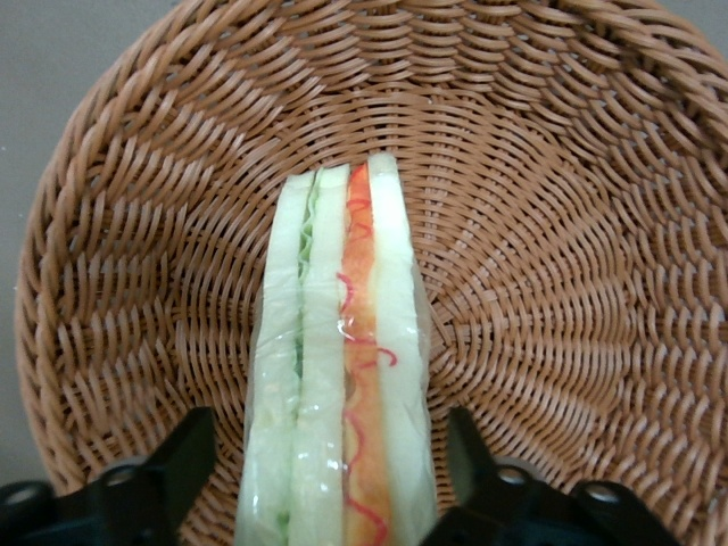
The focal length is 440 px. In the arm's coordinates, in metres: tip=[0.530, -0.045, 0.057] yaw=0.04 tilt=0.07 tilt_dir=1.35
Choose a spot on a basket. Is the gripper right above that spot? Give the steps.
Basket: pixel (554, 130)
Going straight down, the gripper lands at: (334, 420)
Error right in the image ≈ 0.097 m
Error up in the image ≈ 0.112 m
Image right, in the arm's axes = (cos(yaw), sin(yaw)) = (cos(0.04), sin(0.04)) = (0.999, 0.040)
Image up, in the arm's axes = (-sin(yaw), cos(yaw)) = (-0.040, 0.999)
Move = error right · image right + error up · image up = 0.097 · (0.999, 0.040) + 0.112 · (-0.040, 0.999) = (0.092, 0.116) m
Target = tip + move = (0.530, -0.045) + (0.092, 0.116) = (0.622, 0.071) m
Length of the move = √(0.092² + 0.116²) = 0.148 m
Lined up (within 0.02 m)? 0.148 ≥ 0.02, so no
